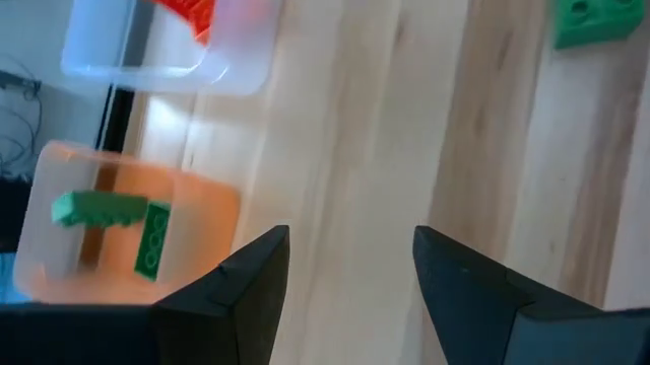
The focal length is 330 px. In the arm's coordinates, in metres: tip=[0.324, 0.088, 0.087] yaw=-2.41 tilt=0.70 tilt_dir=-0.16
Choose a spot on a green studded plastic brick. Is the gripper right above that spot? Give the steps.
Green studded plastic brick: pixel (103, 209)
Going straight down, the gripper lands at: (422, 242)
Error right in the picture ≈ -0.249 m
Error up in the picture ≈ 0.029 m
Picture right, in the arm's axes = (cos(yaw), sin(yaw)) = (cos(-2.41), sin(-2.41)) = (-0.744, -0.668)
Picture up, in the arm's axes = (-sin(yaw), cos(yaw)) = (0.668, -0.744)
Move = error right * picture right + error up * picture up = -0.249 * (-0.744, -0.668) + 0.029 * (0.668, -0.744) = (0.205, 0.145) m
Target = tip + move = (0.324, 0.088) + (0.205, 0.145) = (0.529, 0.233) m
Distance to move = sqrt(0.205^2 + 0.145^2) = 0.251 m
Lined up (within 0.02 m)? 0.251 >= 0.02, so no
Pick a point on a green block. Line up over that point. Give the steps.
Green block: pixel (149, 252)
Going straight down, the gripper lands at: (422, 242)
Error right in the picture ≈ -0.213 m
Error up in the picture ≈ -0.007 m
Picture right, in the arm's axes = (cos(yaw), sin(yaw)) = (cos(-2.41), sin(-2.41)) = (-0.744, -0.668)
Picture up, in the arm's axes = (-sin(yaw), cos(yaw)) = (0.668, -0.744)
Move = error right * picture right + error up * picture up = -0.213 * (-0.744, -0.668) + (-0.007) * (0.668, -0.744) = (0.154, 0.147) m
Target = tip + move = (0.324, 0.088) + (0.154, 0.147) = (0.478, 0.235) m
Distance to move = sqrt(0.154^2 + 0.147^2) = 0.213 m
Lined up before the move (within 0.02 m)? 0.213 >= 0.02, so no
